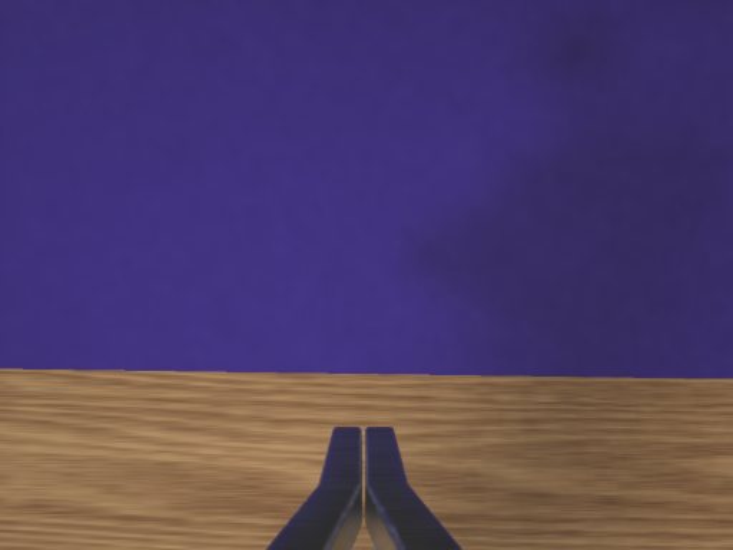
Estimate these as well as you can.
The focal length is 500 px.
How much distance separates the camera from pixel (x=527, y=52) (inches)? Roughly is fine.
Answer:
14 in
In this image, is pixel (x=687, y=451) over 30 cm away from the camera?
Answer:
no
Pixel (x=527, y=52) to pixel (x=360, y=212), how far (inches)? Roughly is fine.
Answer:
8 in
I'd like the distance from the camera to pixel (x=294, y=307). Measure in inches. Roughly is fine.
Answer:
9 in
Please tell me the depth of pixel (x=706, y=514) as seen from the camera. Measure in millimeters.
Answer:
193 mm
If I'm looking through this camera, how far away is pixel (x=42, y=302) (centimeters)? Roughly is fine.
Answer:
23 cm
